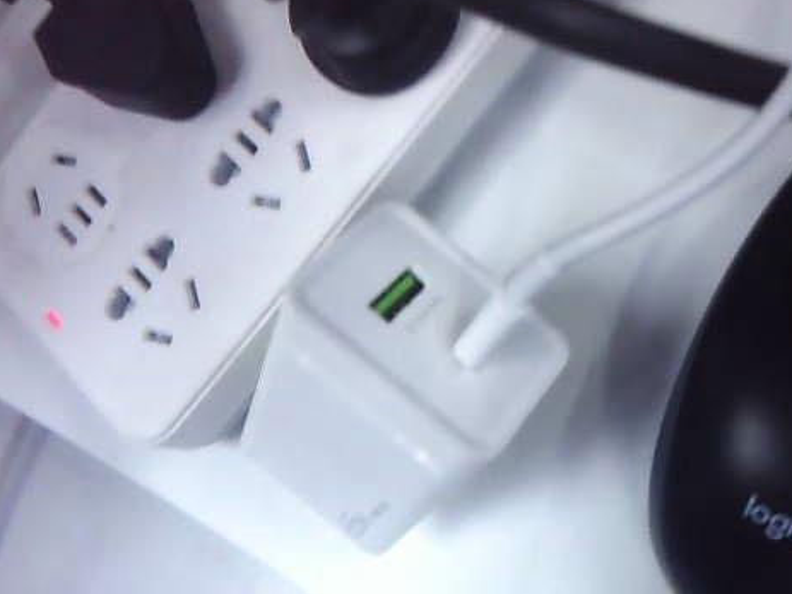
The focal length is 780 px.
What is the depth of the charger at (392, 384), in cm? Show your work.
Actual size: about 4.3 cm
Edge pixels: (286, 296), (486, 462)
Size in pixels = sqrt((486 - 286)^2 + (462 - 296)^2) = 260 px
Depth = focal length * actual size / size in pixels = 780 * 4.3 / 260 = 12.9 cm
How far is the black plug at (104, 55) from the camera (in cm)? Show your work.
Actual size: about 3.8 cm
Edge pixels: (43, 55), (209, 55)
Size in pixels = 209 - 43 = 166 px
Depth = focal length * actual size / size in pixels = 780 * 3.8 / 166 = 17.9 cm
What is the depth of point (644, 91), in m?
0.192
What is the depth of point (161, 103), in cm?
18.4
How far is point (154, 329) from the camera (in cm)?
19.3
